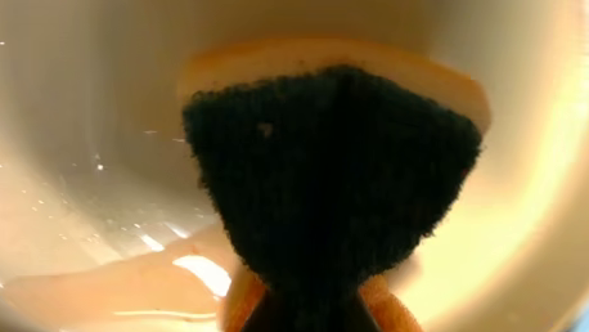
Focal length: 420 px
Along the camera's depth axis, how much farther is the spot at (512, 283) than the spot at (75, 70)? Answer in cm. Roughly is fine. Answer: Roughly 4 cm farther from the camera.
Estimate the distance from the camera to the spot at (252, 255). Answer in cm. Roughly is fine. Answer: 7 cm, roughly.
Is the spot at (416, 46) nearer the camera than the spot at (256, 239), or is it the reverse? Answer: Closer: the spot at (256, 239)
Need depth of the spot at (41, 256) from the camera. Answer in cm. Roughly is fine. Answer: Its depth is about 10 cm.
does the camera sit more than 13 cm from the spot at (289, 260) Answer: no
